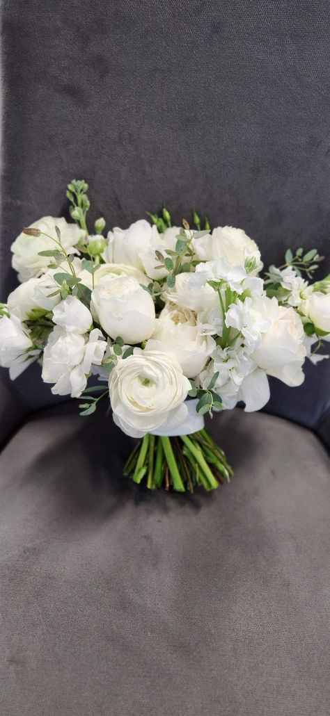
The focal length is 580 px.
sensor-to-green stem at column 172, row 464 distance (m) = 0.51
